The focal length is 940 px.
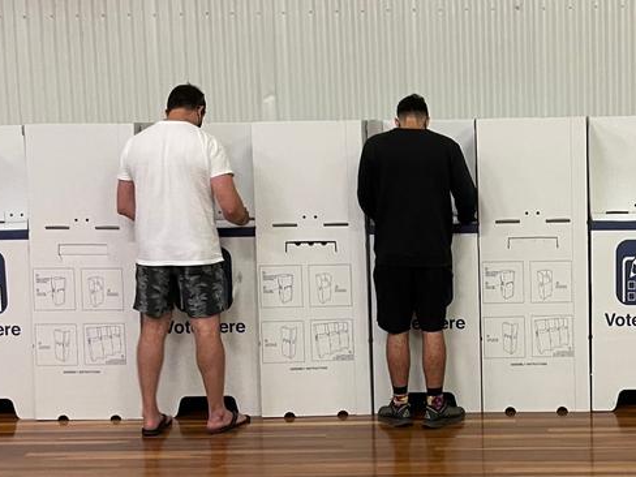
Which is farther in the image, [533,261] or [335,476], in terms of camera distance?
[533,261]

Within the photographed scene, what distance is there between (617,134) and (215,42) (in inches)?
99.7

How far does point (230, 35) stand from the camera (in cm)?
572

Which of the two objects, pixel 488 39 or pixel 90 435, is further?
pixel 488 39

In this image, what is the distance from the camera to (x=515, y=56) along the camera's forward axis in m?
5.58

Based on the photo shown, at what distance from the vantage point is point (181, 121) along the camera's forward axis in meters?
4.08

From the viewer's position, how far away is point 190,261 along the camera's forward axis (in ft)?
13.2

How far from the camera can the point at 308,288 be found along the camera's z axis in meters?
4.34

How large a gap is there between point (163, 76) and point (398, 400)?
8.76ft

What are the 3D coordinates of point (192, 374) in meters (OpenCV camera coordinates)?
(-0.59, 0.64, 4.43)

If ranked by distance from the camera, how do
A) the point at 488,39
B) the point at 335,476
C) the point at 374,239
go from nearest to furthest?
the point at 335,476 → the point at 374,239 → the point at 488,39

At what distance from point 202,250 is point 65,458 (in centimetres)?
102

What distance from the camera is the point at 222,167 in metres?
4.04

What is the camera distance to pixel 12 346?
14.7 feet

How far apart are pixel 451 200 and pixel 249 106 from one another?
1.91m

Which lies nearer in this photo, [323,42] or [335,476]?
[335,476]

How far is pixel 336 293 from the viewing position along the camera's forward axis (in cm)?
434

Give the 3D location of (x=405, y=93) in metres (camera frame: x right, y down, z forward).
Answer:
(0.53, -0.87, 5.64)

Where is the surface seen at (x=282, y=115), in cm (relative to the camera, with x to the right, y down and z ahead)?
(-22, -75, 573)

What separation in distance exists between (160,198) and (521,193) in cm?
160

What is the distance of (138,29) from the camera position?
5.75 m

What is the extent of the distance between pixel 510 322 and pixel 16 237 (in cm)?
233

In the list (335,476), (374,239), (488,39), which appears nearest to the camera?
(335,476)
